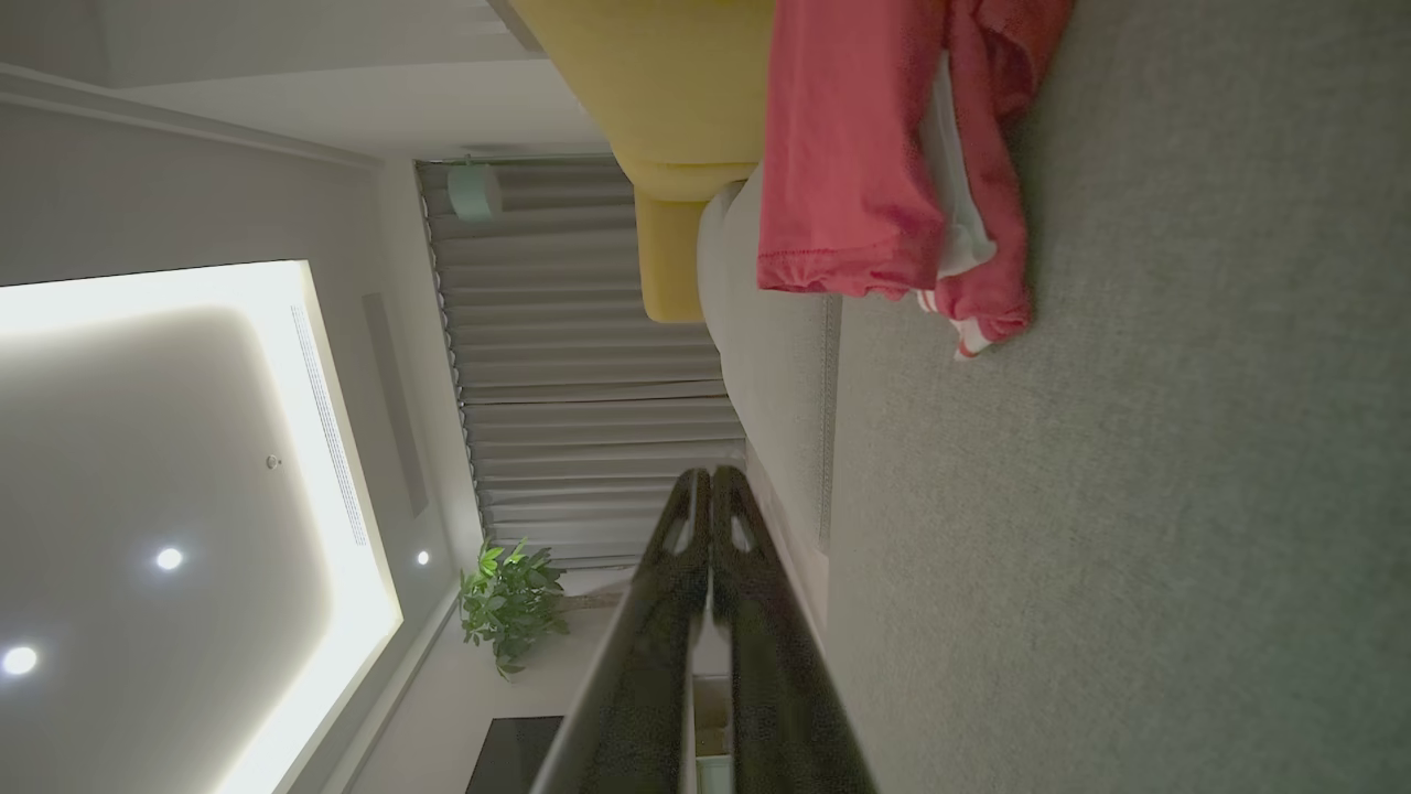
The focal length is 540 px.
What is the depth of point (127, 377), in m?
1.782
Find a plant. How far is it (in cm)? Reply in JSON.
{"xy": [512, 591], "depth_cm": 340.1}
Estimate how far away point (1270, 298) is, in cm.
10.0
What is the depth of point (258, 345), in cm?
233.7
